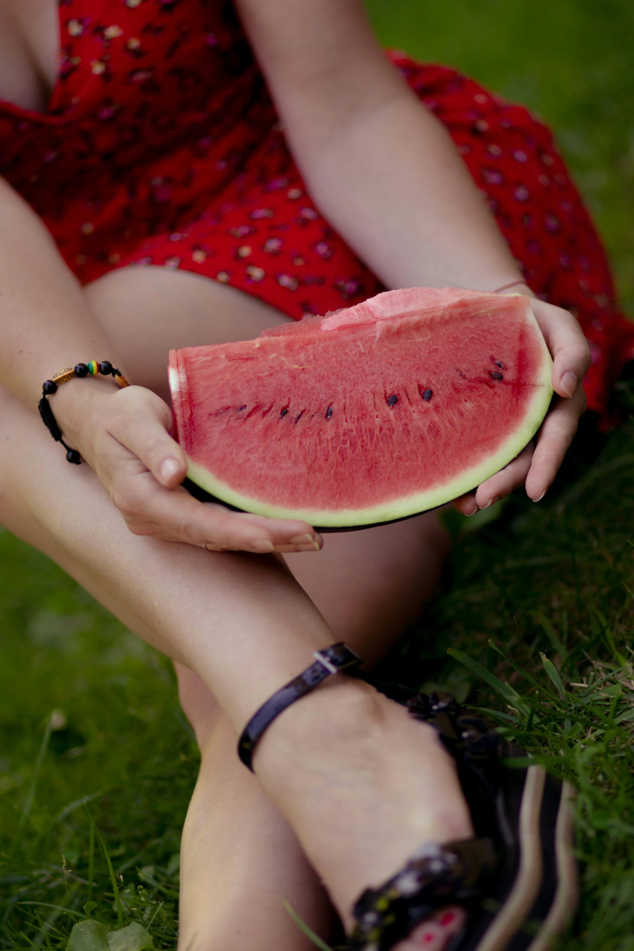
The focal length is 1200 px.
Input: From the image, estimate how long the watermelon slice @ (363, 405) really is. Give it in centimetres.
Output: 23.9 centimetres.
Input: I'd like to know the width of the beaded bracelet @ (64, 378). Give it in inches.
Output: 2.1 inches.
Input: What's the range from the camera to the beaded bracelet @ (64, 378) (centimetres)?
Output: 75.5 centimetres.
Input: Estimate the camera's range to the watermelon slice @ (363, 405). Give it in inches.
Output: 30.1 inches.
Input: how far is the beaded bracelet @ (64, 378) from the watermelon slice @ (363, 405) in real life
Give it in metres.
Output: 0.189 metres.
